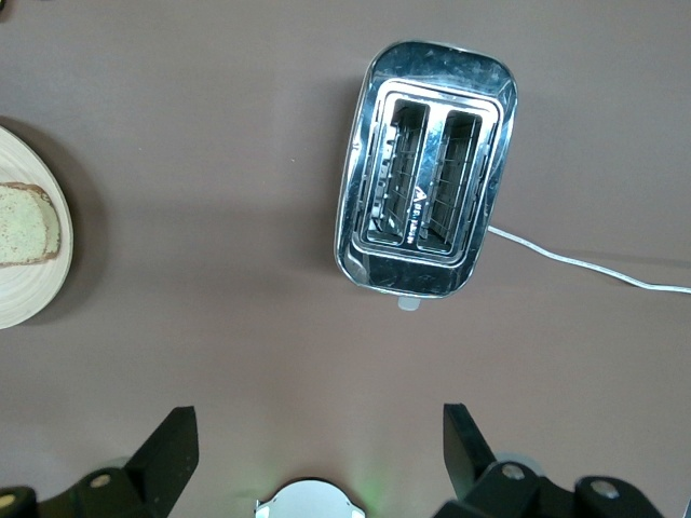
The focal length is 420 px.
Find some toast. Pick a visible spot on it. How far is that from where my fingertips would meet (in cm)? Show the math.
Where the fingertips would meet: pixel (320, 412), depth ≈ 16.4 cm
Toast: pixel (25, 223), depth ≈ 55.3 cm
Ahead = object depth - fingertip depth = 55.3 - 16.4 = 38.9 cm
Right of the fingertips ≈ -42.1 cm
Down from the fingertips ≈ -10.9 cm
Straight-line distance = sqrt(ahead^2 + right^2 + down^2) = sqrt(38.9^2 + (-42.1)^2 + (-10.9)^2) = 58.3 cm
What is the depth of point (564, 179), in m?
0.595
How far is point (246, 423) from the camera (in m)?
0.683
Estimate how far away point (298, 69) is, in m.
0.552
